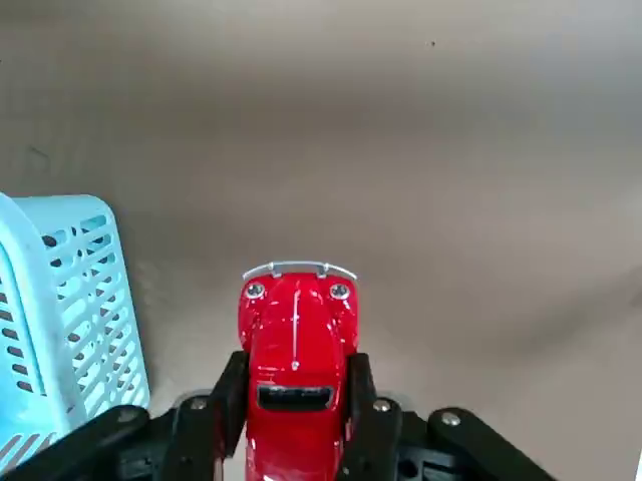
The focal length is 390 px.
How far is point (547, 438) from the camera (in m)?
0.483
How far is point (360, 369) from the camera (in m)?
0.131
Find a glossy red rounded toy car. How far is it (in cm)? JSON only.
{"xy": [296, 401], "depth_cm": 12.6}
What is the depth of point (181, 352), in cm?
43.5
